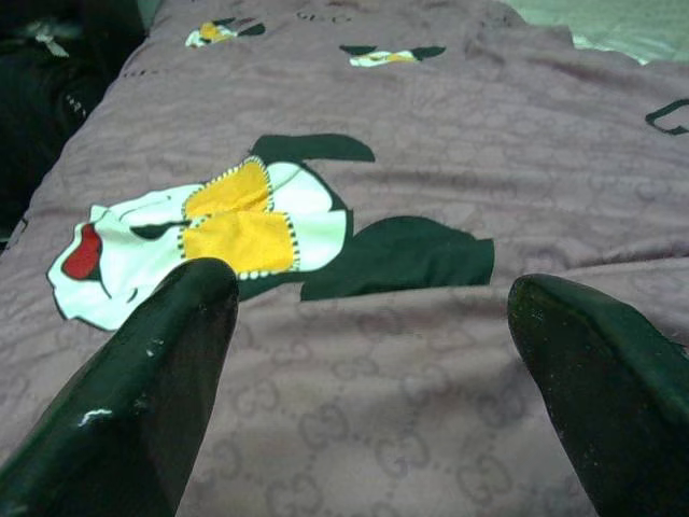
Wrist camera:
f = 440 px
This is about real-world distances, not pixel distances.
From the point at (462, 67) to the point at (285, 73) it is 21.5 centimetres.
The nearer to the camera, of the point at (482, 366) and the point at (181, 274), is the point at (181, 274).
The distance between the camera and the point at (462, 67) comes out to 52.0 centimetres.
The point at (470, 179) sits 29.8 centimetres from the camera.
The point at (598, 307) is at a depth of 7.4 centimetres.
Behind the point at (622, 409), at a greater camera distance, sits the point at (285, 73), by 48.5 centimetres.
